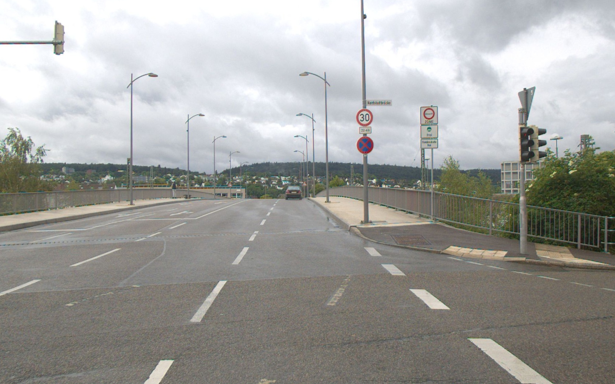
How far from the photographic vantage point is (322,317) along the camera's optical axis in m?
7.19

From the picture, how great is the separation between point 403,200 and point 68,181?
44.9m

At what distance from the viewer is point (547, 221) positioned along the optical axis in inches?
678

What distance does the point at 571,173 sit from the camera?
17846 mm

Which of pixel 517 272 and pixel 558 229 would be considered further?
pixel 558 229

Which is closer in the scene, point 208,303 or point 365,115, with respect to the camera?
point 208,303

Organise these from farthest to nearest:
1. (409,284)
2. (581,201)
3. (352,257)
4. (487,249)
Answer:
(581,201), (487,249), (352,257), (409,284)

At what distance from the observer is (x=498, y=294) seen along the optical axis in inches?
350

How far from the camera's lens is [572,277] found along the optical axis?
11.4 m

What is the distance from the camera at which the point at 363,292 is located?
8952mm

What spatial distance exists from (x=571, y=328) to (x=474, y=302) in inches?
63.8

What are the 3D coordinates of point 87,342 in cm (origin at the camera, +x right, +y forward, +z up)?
(-224, 598, -147)

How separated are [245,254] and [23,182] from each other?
37.9m

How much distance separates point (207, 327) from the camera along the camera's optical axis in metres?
6.62

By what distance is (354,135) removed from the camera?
66.4 feet

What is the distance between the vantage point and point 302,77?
40810 millimetres

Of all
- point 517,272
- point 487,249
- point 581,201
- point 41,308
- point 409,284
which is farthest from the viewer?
point 581,201

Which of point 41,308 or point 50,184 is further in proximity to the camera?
point 50,184

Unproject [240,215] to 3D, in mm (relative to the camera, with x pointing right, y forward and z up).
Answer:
(-3372, 29378, -1103)

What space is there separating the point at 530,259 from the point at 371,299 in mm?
6837

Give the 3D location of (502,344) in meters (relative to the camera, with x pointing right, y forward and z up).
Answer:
(1.96, 5.92, -1.47)

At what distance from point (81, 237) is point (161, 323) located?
1273 centimetres

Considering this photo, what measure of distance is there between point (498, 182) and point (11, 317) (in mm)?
36208
